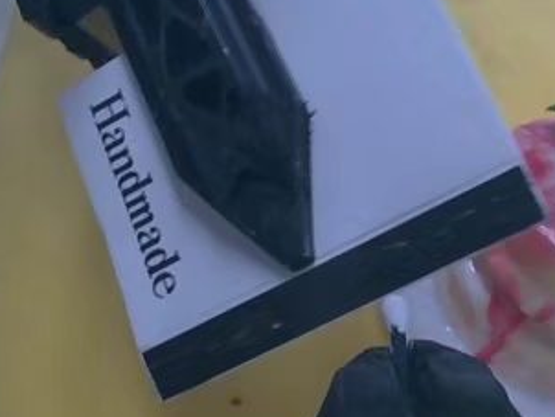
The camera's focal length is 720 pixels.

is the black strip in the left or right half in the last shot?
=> right
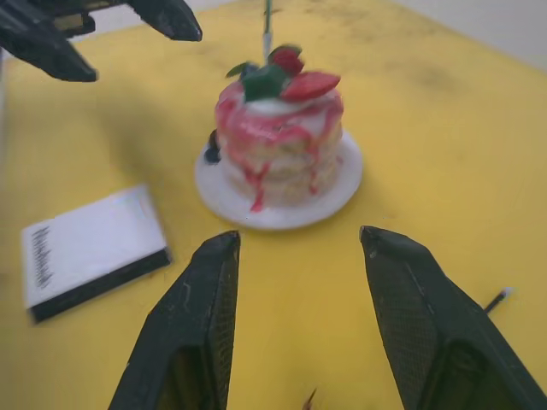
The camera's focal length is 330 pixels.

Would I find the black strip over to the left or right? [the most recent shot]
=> left
